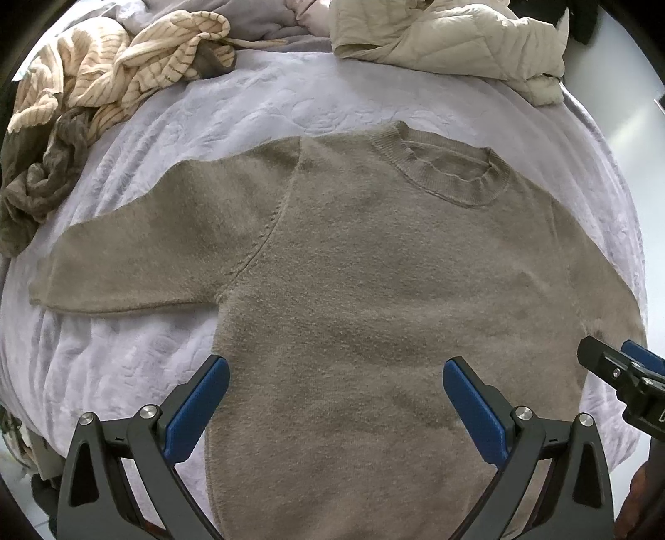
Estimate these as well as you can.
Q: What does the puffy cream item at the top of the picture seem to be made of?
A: It seems to be made of quilted, padded fabric.
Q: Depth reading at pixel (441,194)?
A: Roughly 9.2 inches.
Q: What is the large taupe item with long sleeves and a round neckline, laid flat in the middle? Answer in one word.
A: Sweater
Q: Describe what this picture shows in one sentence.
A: A taupe sweater lies spread out on a pale lilac cover, with other crumpled fabrics behind it and black gripper jaws with blue pads in the foreground.
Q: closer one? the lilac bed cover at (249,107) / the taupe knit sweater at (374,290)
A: Pretty sure it's the taupe knit sweater.
